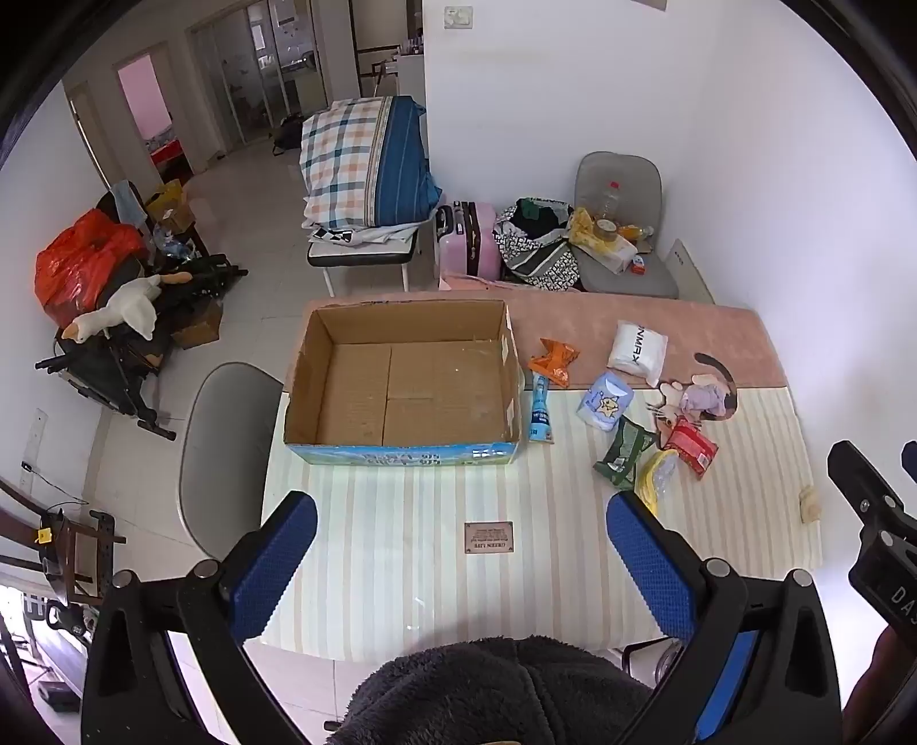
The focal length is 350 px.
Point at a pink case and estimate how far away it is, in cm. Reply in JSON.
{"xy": [469, 249], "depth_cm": 120.0}
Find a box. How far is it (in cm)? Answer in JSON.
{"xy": [202, 329], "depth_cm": 151.5}
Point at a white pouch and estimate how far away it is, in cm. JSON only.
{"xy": [638, 353], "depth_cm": 62.9}
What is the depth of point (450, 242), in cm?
118.2
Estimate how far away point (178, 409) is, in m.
1.382
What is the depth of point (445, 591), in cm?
46.5
